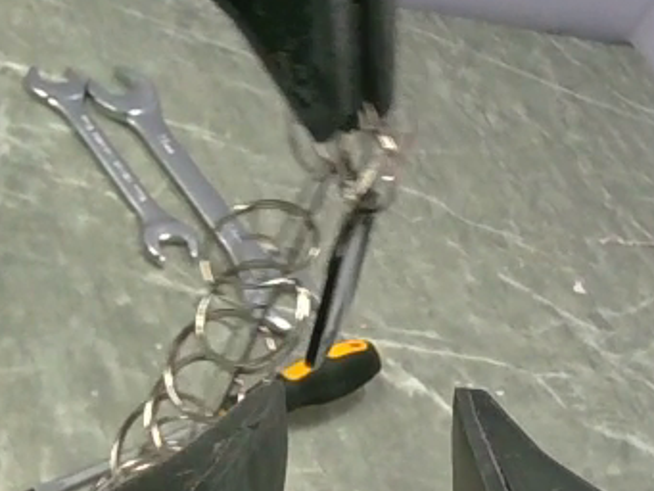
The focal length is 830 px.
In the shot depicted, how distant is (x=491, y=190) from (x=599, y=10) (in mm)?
364

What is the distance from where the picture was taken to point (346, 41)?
0.488ft

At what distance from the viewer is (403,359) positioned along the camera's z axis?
19.87 inches

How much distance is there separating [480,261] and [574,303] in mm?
77

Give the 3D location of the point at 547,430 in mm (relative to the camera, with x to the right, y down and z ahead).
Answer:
(139, 116, 505)

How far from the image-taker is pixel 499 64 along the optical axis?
77.5 cm

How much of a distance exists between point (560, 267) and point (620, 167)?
17.1 cm

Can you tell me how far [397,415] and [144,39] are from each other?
0.33 meters

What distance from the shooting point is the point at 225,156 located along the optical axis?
0.57 metres

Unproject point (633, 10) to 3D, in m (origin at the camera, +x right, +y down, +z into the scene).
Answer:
(0.339, -0.258, 0.907)

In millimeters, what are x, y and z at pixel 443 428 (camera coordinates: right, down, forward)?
(69, 108, 481)

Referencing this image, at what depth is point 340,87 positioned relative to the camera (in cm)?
15.3

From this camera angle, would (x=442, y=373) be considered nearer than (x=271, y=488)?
No

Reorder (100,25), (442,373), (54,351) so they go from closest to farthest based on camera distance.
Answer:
(54,351) → (442,373) → (100,25)

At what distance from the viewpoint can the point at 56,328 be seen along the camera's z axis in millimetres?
442

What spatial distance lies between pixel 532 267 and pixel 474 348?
0.10 meters

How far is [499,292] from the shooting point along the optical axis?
574 millimetres

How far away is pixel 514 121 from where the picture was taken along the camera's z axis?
0.72 m

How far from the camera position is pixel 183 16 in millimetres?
653

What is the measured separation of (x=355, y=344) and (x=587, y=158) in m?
0.37

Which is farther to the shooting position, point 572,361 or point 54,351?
point 572,361

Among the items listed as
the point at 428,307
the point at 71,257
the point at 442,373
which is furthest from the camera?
the point at 428,307

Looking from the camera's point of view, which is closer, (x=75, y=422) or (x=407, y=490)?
(x=75, y=422)
